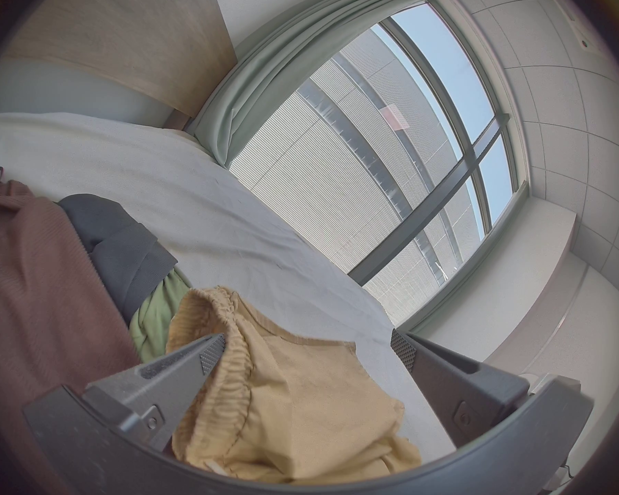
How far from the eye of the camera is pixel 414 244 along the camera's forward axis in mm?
1413

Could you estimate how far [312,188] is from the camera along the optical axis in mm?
1126

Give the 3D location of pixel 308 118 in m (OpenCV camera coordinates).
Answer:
(-0.002, -0.771, 0.918)

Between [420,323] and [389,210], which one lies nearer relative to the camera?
[389,210]

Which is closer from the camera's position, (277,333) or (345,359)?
(277,333)

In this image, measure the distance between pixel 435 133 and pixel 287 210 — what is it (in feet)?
4.521

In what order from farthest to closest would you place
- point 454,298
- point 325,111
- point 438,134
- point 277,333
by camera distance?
point 454,298, point 438,134, point 325,111, point 277,333

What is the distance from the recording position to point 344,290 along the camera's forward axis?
898 mm

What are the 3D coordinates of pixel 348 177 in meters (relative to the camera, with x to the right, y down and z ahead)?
(0.265, -0.479, 1.149)

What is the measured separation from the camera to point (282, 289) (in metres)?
0.416

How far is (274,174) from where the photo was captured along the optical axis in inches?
40.46

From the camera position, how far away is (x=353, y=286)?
1.183 metres

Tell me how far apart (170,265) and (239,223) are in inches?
13.18

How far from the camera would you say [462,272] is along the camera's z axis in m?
1.571

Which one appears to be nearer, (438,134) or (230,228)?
(230,228)

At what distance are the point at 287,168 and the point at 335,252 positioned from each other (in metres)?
0.727

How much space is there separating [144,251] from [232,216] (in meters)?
0.355

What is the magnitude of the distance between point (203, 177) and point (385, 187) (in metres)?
1.211

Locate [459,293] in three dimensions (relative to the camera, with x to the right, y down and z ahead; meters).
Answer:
(1.685, 0.516, 1.616)

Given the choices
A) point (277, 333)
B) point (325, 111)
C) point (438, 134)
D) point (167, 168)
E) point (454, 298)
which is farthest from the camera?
point (454, 298)

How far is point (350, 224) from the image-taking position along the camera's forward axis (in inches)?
52.06

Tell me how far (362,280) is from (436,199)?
94.4 cm

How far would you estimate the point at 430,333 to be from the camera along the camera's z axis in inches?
64.00
